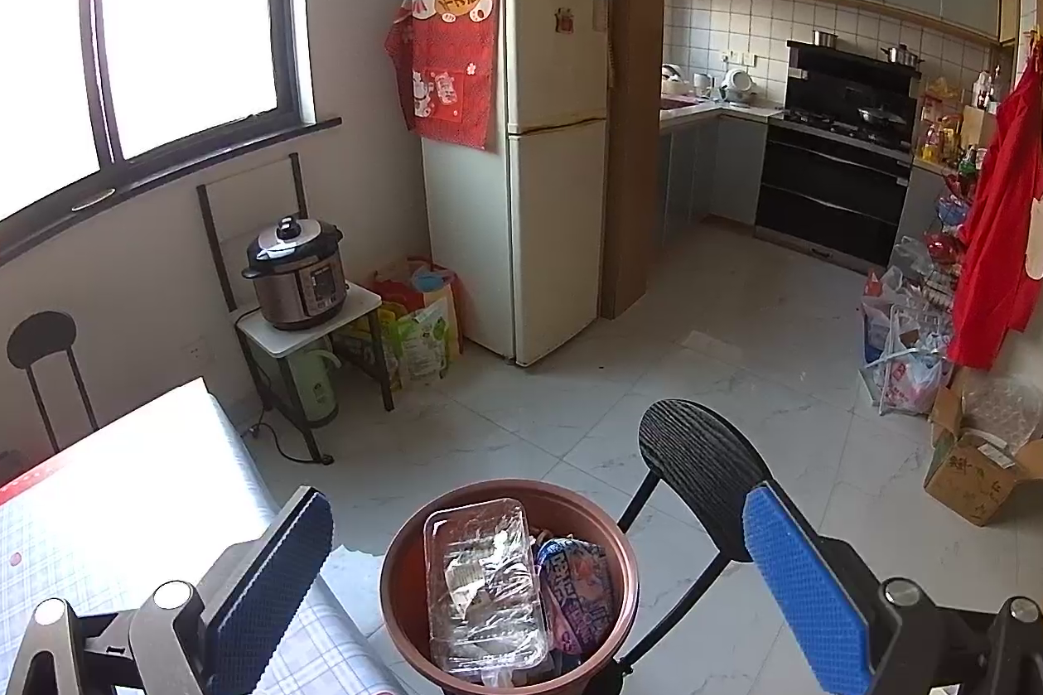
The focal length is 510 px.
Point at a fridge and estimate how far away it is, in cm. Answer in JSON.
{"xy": [517, 207], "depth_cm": 153.8}
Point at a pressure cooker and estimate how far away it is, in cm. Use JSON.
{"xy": [296, 271], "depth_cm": 124.2}
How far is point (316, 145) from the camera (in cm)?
151.9
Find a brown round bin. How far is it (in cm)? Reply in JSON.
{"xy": [558, 509], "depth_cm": 56.0}
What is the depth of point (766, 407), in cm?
172.2
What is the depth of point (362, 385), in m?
1.82
